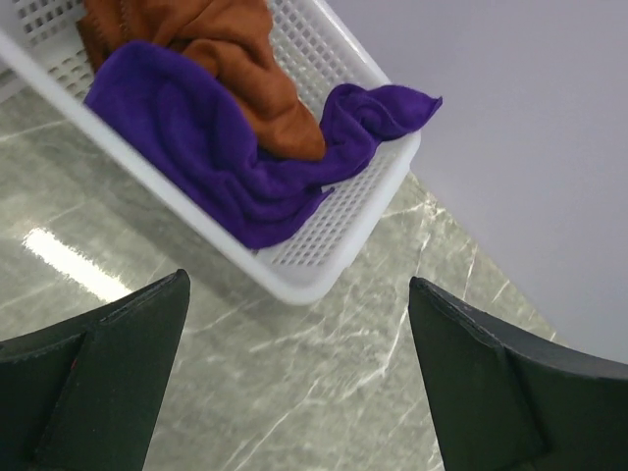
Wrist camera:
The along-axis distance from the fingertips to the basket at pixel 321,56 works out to 33.3 cm.
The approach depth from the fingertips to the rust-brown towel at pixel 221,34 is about 26.0 cm.
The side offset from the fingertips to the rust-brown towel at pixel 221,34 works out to 7.6 cm left.
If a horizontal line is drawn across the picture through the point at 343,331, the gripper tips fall above it.
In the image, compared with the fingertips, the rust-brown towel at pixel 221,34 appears higher.
